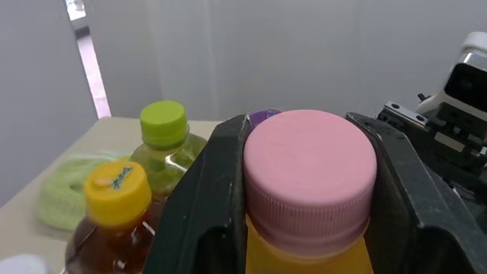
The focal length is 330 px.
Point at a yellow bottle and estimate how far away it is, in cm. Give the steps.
Pixel: (310, 162)
Edges: (247, 202), (370, 201)
Size in the image = √((370 − 247)² + (202 − 201)²) = 123 px
True size ≈ 2.7 cm
Distance = focal length × true size / size in the image = 330 × 2.7 / 123 = 7.2 cm
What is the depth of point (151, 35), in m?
0.858
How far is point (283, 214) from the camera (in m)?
0.069
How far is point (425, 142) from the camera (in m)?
0.215
